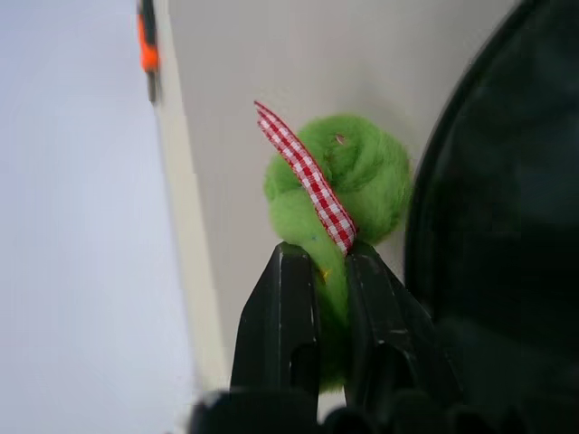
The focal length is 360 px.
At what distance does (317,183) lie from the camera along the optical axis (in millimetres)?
86

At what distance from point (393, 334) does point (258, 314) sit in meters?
0.025

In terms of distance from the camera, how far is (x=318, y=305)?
2.88 inches

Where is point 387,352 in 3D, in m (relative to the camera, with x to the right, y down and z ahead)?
(0.017, 0.023, 0.061)

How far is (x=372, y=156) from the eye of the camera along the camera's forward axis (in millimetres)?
95

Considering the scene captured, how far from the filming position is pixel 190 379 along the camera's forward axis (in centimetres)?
49.9

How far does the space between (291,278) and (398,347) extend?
0.023 m

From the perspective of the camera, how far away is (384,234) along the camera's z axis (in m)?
0.093

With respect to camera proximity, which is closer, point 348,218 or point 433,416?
point 433,416

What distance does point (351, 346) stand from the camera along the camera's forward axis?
70 millimetres

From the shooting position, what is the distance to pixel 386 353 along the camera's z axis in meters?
0.061

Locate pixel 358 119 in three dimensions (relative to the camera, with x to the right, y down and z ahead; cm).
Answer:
(2.0, -2.8, 10.0)

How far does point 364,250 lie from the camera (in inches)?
3.17

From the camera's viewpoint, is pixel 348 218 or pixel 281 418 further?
pixel 348 218

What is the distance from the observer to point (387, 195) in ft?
0.302

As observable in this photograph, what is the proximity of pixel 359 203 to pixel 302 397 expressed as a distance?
5.2 cm

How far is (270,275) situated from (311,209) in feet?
0.065

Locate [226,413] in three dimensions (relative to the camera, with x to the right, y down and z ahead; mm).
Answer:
(-9, 28, 50)

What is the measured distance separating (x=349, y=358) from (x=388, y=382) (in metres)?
0.010

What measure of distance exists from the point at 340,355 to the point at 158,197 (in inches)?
23.98
